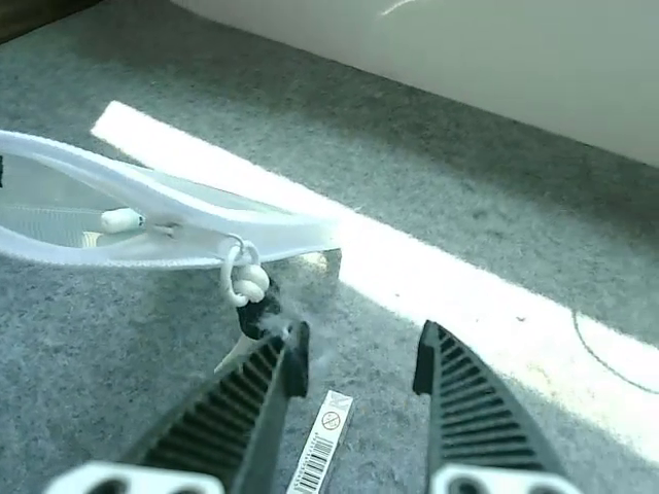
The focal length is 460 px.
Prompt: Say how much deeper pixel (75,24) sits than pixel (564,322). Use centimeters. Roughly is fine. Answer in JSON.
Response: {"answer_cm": 28}

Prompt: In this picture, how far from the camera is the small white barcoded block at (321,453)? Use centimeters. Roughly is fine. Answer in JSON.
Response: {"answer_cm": 25}

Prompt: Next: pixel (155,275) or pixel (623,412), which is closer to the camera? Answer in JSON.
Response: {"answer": "pixel (623,412)"}

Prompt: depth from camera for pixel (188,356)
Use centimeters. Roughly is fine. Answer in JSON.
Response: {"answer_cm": 29}

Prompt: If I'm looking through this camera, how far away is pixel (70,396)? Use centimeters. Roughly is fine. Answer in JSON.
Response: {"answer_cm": 27}

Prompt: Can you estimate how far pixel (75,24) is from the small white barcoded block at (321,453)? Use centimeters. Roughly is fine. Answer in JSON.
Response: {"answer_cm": 61}

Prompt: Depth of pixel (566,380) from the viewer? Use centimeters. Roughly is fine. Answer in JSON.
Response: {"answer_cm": 28}

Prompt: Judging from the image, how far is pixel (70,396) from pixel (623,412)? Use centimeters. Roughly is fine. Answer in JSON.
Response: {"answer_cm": 32}

